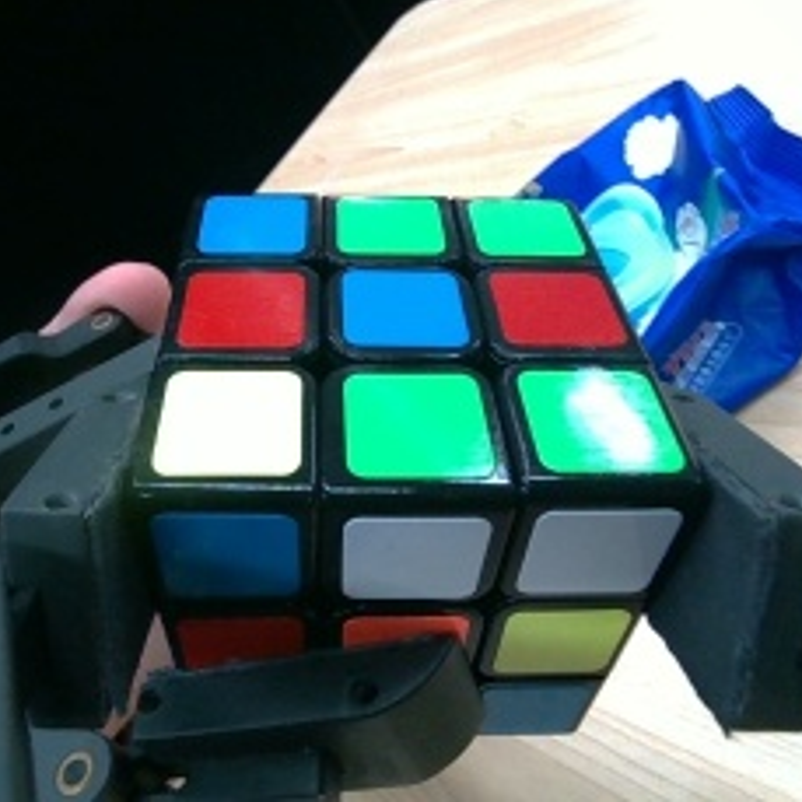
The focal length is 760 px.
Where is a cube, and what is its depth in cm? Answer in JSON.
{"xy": [411, 306], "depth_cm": 8.3}
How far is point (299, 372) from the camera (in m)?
0.076
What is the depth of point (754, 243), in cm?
19.7
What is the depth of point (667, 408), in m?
0.075
